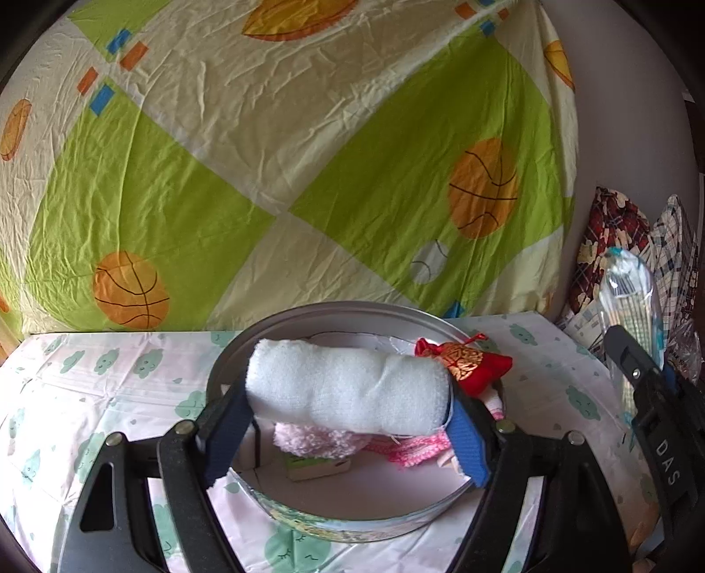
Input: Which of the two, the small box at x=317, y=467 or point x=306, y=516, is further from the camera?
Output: the small box at x=317, y=467
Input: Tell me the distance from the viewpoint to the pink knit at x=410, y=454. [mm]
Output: approx. 193 mm
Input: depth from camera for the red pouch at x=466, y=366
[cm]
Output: approx. 19.6 cm
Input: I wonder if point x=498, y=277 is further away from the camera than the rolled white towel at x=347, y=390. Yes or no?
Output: yes
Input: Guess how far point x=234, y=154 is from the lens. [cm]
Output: approx. 26.2 cm
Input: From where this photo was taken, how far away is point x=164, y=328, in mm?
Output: approx. 375 mm
